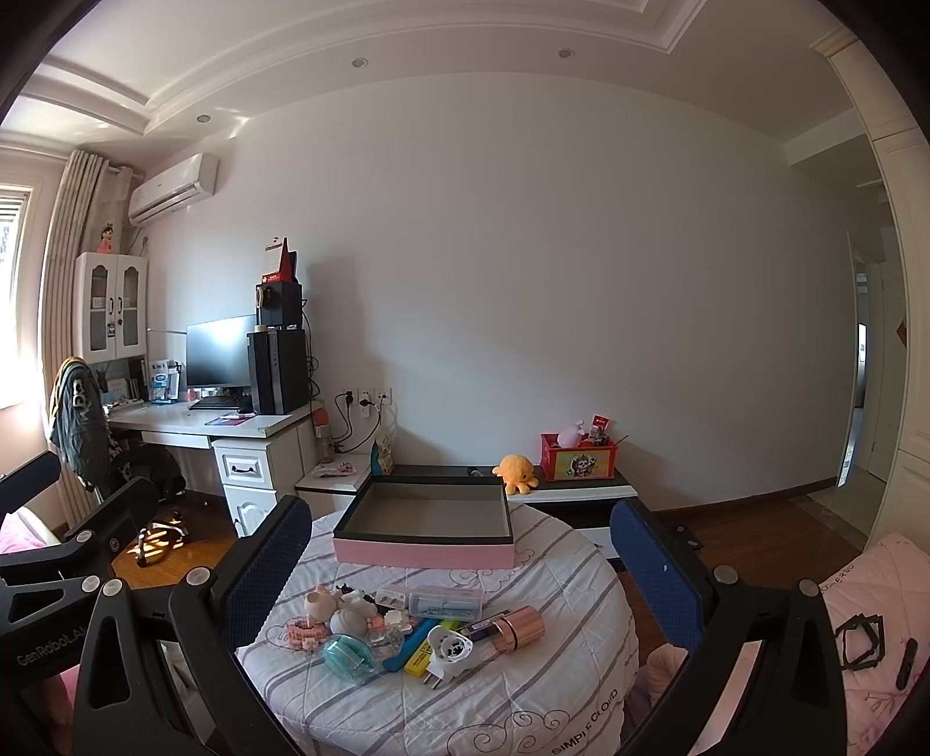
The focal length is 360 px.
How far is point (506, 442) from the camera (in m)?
1.75
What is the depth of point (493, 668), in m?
0.31
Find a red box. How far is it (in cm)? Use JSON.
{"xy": [579, 457], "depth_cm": 153.2}
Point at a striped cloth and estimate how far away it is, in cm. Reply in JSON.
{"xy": [523, 698], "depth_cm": 26.7}
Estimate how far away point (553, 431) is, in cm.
173.1
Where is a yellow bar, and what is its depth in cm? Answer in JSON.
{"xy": [422, 660], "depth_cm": 31.8}
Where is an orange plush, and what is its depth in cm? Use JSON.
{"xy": [518, 471], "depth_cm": 146.8}
